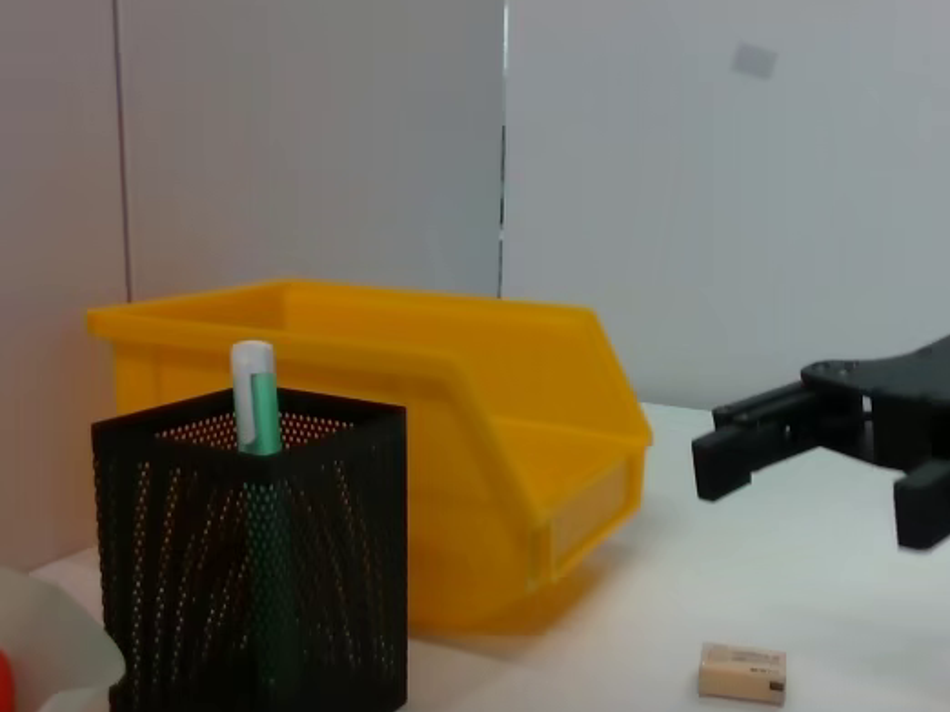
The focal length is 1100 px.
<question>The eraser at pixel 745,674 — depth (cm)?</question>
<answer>40.9</answer>
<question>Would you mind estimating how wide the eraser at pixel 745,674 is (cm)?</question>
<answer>2.0</answer>
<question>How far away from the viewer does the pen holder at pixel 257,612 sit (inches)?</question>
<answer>13.1</answer>
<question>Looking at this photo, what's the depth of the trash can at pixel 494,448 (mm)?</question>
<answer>422</answer>
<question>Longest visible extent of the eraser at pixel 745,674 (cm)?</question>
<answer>3.2</answer>
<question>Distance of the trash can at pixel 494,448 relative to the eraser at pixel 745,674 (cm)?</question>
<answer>12.5</answer>
